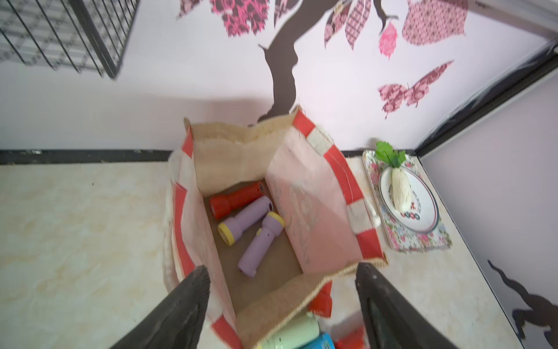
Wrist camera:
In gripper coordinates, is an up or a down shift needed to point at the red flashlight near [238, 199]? Down
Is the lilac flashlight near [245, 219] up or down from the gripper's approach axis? Down
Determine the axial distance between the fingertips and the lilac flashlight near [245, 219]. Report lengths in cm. Roughly 24.9 centimeters
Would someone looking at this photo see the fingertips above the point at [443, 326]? Yes
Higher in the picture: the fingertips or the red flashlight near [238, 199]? The red flashlight near [238, 199]
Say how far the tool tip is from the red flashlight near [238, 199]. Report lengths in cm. Roughly 33.3 centimeters
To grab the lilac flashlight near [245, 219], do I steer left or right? Left
